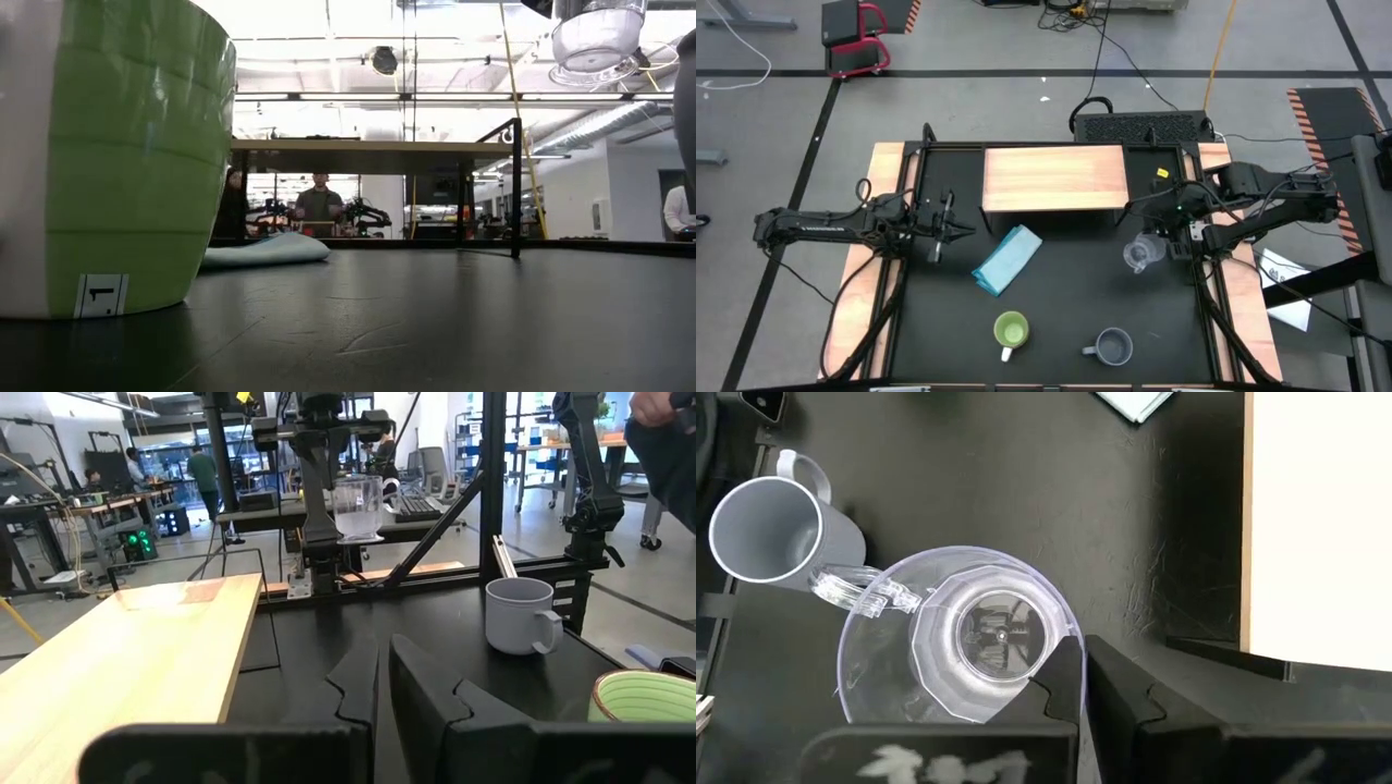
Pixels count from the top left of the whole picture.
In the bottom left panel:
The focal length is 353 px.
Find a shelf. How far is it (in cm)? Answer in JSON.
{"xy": [121, 666], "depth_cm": 28.9}
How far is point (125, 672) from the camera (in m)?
0.279
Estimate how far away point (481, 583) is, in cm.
76.3
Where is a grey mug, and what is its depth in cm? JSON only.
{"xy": [521, 614], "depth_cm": 45.9}
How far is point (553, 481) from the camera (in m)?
4.729
